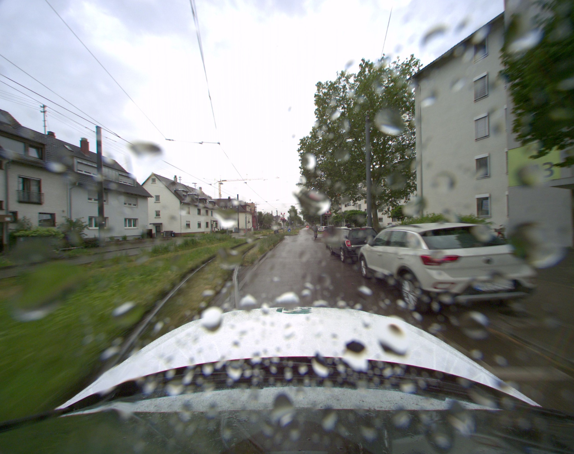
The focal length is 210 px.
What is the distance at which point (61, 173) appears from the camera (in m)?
19.4

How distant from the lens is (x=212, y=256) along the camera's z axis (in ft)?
37.9

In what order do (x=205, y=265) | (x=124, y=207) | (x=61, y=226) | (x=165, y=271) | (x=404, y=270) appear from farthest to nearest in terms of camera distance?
1. (x=124, y=207)
2. (x=61, y=226)
3. (x=205, y=265)
4. (x=165, y=271)
5. (x=404, y=270)

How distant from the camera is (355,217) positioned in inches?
1864

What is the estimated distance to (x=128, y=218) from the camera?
26.9 m

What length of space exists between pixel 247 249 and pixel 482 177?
16553 millimetres

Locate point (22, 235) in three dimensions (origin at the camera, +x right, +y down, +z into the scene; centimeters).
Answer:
(-1894, 70, 1516)

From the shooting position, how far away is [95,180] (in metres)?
22.5

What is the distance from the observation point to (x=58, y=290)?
175 inches

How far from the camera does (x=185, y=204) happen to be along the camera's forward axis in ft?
133

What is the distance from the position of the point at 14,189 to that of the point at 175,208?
22.5 m

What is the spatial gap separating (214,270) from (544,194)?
15.8 meters

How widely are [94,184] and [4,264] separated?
14.6 m

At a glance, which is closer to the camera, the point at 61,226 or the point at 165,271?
the point at 165,271

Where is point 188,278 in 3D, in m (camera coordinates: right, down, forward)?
(-3.10, 1.57, 6.47)

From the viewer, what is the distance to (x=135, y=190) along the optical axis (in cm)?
2806

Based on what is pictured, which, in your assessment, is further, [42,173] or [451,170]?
[42,173]

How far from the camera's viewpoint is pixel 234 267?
8.07m

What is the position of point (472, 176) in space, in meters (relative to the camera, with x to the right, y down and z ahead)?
(12.77, -3.40, 15.15)

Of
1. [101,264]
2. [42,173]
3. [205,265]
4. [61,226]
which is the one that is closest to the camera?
[205,265]

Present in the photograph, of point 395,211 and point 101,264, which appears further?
point 395,211

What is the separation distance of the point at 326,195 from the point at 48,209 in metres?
26.4

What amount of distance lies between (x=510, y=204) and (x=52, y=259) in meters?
25.6
